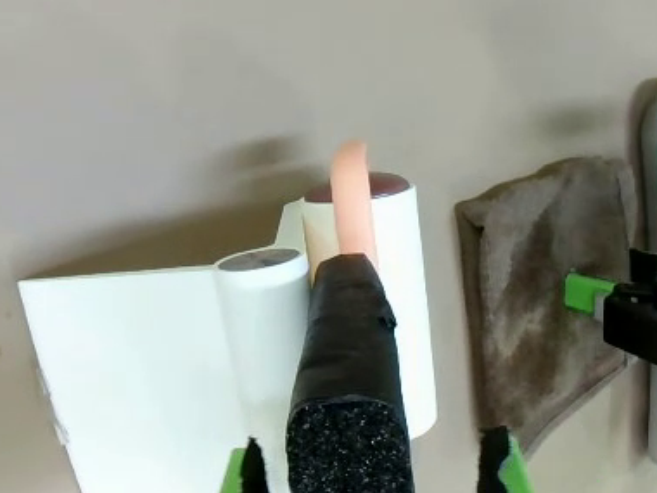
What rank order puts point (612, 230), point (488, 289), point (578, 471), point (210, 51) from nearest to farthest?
point (210, 51)
point (488, 289)
point (612, 230)
point (578, 471)

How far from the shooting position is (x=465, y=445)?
0.35 m

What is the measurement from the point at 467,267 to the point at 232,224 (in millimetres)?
142

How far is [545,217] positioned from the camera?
1.183ft

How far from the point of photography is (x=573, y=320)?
39.1cm

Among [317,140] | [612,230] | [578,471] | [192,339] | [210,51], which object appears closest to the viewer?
[192,339]

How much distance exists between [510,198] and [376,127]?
0.09 meters

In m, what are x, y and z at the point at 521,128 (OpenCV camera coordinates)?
(0.114, -0.070, 0.358)

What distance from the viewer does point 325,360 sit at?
4.51 inches

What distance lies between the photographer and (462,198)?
33.2cm

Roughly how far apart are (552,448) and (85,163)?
358 millimetres

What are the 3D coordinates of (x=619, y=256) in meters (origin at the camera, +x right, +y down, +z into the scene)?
(0.208, 0.006, 0.416)

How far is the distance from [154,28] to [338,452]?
0.19 meters

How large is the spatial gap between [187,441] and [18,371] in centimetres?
7.1

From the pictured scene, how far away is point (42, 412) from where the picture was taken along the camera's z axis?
214mm

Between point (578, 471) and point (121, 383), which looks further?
point (578, 471)

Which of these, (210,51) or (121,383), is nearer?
(121,383)

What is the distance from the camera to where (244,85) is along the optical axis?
25.2 centimetres

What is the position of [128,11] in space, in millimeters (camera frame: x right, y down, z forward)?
(-76, -90, 221)

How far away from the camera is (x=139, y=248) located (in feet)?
0.76

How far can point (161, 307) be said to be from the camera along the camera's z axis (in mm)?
187

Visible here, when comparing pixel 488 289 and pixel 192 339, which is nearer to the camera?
pixel 192 339

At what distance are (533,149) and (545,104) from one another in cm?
3.2
